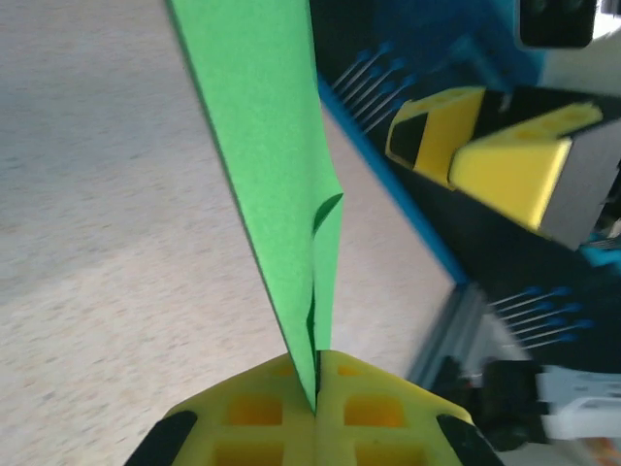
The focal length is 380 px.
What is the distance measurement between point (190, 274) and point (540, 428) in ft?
1.325

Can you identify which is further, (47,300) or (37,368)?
(47,300)

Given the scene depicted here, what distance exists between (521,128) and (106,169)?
1.230 feet

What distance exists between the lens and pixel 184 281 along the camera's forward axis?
1.254 feet

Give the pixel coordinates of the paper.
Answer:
(277, 166)

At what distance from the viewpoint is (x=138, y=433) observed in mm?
300

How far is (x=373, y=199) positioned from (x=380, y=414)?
0.608m

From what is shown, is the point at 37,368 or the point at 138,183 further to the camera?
the point at 138,183

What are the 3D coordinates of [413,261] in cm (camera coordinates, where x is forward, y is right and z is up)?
(65.6, 18.0, -5.1)

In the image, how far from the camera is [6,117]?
0.345m

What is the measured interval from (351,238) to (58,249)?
379 mm

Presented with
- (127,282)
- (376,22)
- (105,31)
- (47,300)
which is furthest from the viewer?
(376,22)

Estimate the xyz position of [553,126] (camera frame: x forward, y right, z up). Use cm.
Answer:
(14.6, 9.5, 4.1)

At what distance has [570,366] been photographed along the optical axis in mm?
713

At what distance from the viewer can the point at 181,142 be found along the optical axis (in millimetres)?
459

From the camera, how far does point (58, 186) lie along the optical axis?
0.347 metres

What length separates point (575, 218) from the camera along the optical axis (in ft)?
0.505

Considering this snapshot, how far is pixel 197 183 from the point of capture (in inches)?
17.62
